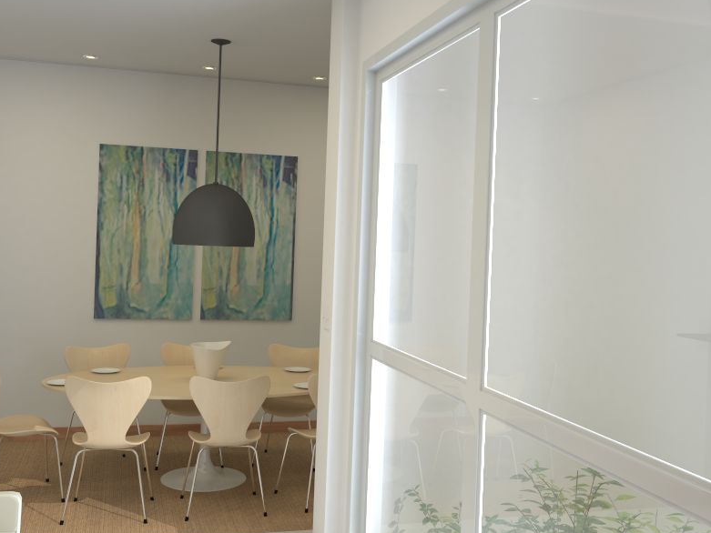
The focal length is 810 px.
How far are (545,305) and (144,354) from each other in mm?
5240

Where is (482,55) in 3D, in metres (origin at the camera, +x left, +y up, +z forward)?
(-0.46, 0.77, 2.90)

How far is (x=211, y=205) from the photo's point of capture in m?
5.62

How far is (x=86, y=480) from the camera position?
5.77 metres

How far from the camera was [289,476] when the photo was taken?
6.07 metres

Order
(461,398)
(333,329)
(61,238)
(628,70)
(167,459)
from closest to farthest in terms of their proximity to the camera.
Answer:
(628,70) → (461,398) → (333,329) → (167,459) → (61,238)

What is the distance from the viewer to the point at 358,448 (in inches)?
165

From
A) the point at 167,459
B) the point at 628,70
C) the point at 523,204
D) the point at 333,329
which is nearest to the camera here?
the point at 628,70

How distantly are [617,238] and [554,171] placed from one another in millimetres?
389

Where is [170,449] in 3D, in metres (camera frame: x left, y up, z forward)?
(1.53, -1.51, 6.69)

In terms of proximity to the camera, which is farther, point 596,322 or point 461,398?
point 461,398

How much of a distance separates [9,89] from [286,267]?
279 centimetres

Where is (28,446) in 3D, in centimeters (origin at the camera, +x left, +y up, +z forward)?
(268, -147, 663)

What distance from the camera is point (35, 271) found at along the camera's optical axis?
6.78 metres

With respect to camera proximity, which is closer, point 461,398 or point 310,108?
point 461,398

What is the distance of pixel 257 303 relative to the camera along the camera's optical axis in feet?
23.9

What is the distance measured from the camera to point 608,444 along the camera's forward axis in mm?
2124

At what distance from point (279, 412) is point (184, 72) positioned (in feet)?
10.0

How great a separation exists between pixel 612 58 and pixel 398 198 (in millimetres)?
1726

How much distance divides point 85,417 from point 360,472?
182 cm

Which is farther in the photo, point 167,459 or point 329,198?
point 167,459

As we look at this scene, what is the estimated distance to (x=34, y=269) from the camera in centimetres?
678

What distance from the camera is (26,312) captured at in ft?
22.2
